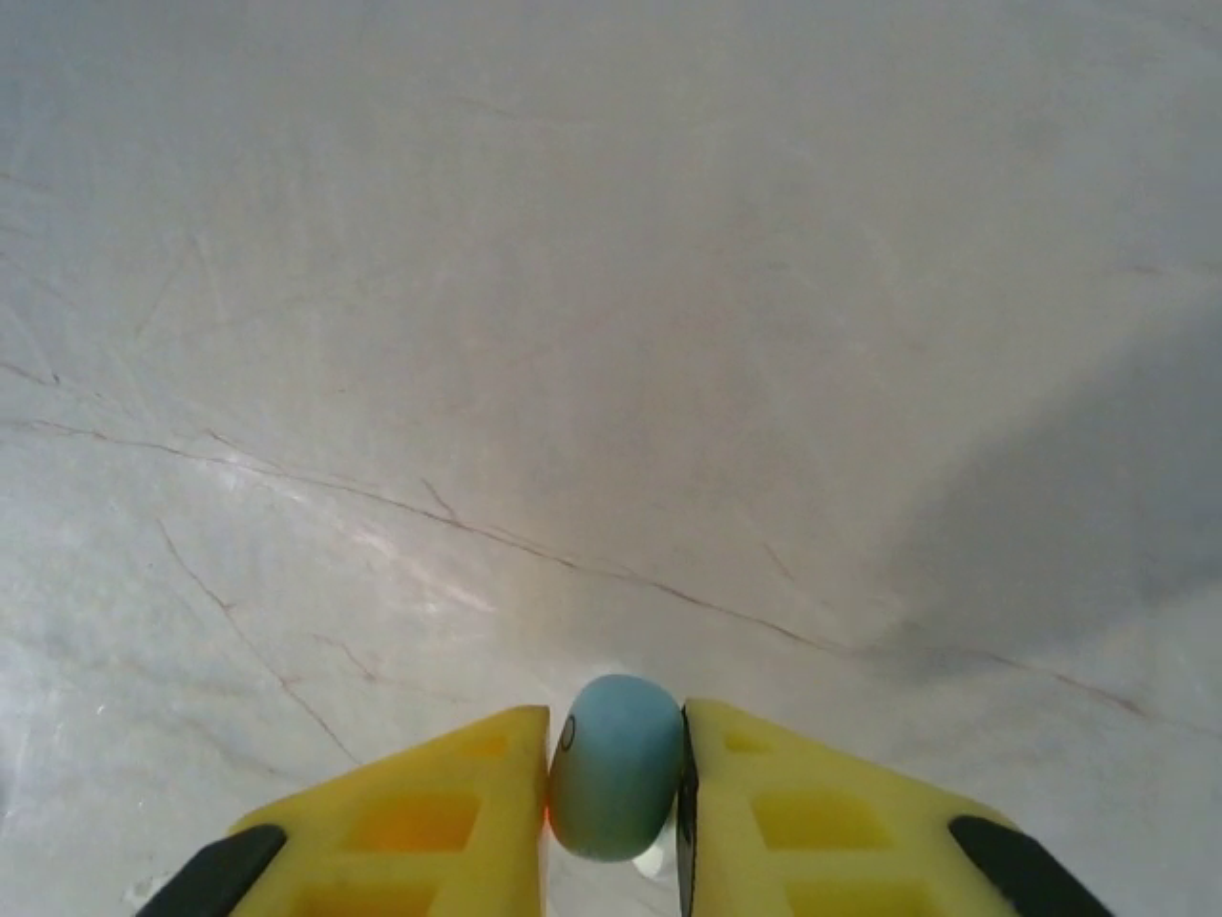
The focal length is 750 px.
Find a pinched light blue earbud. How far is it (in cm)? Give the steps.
Pixel: (615, 774)
Opposite edges: (588, 859), (644, 678)
Size in pixels = sqrt((644 - 588)^2 + (859 - 678)^2) = 189 px
Physical size ≈ 2.1 cm
Distance = focal length * physical size / size in pixels = 750 * 2.1 / 189 = 8.3 cm
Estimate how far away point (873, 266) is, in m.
0.090
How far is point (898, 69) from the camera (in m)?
0.085
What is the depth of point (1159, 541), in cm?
9.5
